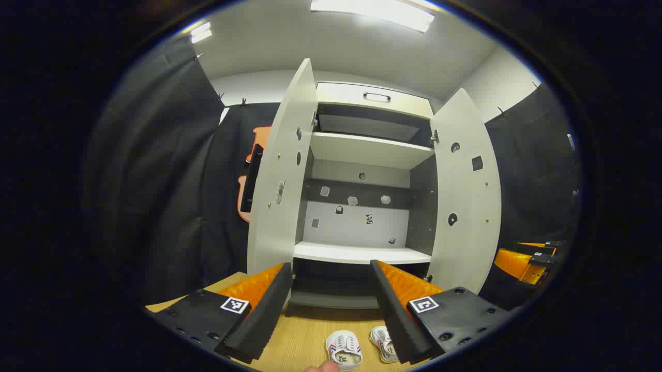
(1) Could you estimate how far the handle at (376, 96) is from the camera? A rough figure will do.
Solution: Close to 0.56 m.
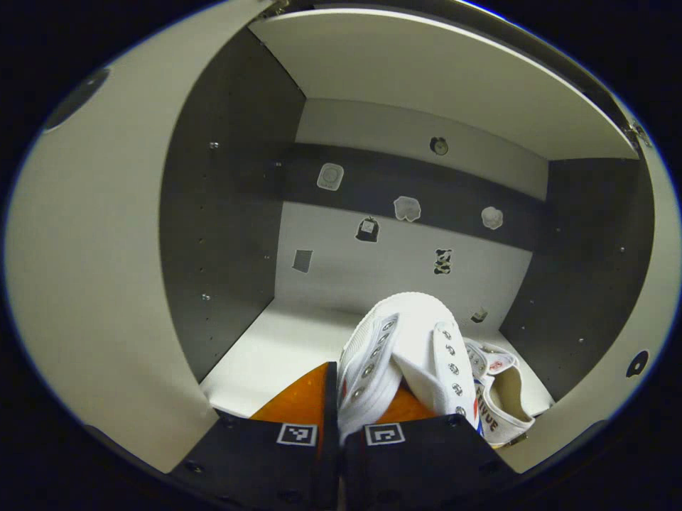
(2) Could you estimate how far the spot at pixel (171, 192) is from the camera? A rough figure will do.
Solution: Close to 0.13 m.
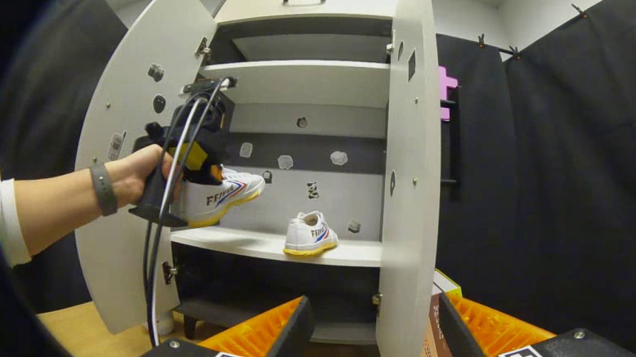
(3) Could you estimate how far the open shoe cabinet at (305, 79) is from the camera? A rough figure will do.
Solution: Close to 0.63 m.
